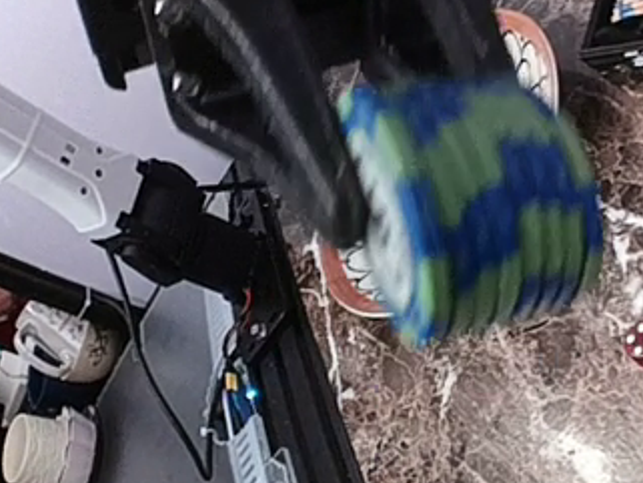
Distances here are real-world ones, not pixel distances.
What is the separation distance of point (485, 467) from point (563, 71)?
9.13 inches

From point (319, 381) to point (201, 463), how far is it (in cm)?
15.9

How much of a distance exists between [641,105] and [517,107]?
0.259 meters

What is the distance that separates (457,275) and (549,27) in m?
0.364

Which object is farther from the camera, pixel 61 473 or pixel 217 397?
pixel 61 473

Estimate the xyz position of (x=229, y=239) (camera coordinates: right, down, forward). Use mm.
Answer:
(-80, -2, 592)

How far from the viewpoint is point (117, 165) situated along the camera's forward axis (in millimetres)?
518

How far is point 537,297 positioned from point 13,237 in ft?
2.622

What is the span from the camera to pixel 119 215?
1.691 ft

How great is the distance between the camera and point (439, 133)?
101mm

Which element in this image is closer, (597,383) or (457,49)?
(457,49)

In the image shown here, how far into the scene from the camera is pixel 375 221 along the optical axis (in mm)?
105

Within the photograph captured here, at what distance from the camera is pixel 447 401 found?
0.361 meters

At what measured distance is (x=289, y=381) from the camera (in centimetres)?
50.8

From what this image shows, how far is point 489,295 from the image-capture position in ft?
0.327

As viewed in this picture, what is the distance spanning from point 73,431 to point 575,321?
68.7 cm

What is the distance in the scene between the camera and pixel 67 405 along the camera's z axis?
2.990ft

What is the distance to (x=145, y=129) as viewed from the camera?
0.729 m

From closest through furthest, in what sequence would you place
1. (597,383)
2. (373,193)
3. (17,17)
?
1. (373,193)
2. (597,383)
3. (17,17)

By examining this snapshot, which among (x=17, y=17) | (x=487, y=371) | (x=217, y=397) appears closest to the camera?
(x=487, y=371)

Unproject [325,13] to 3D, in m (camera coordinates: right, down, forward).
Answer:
(0.000, -0.050, 0.144)

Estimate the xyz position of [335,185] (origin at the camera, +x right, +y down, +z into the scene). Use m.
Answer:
(0.002, -0.009, 0.106)

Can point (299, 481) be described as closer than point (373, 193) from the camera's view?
No
